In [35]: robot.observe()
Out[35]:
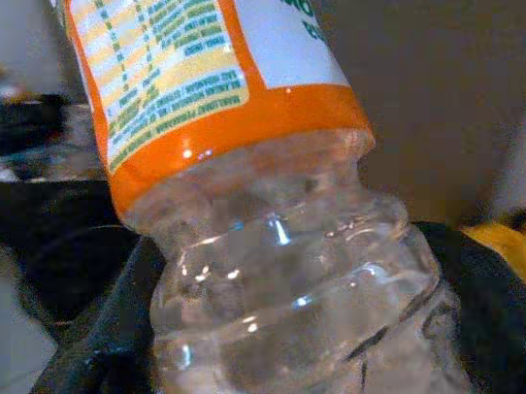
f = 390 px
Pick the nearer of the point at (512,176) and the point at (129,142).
The point at (129,142)

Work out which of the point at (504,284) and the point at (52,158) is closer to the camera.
The point at (504,284)

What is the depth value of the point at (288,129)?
Approx. 6 cm

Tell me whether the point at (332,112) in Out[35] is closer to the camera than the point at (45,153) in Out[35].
Yes

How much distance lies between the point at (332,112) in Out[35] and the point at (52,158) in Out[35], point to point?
Approx. 103 cm

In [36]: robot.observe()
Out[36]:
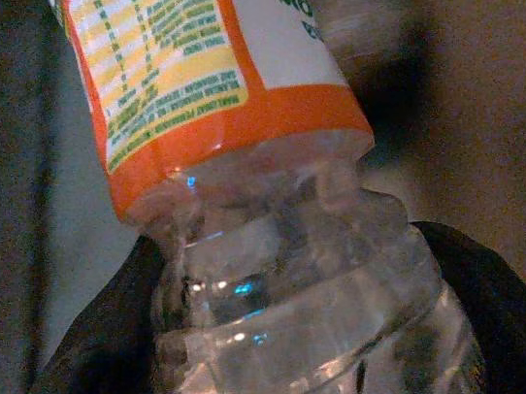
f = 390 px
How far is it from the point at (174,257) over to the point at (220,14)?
Approx. 4 cm

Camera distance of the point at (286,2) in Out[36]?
Approx. 7 cm

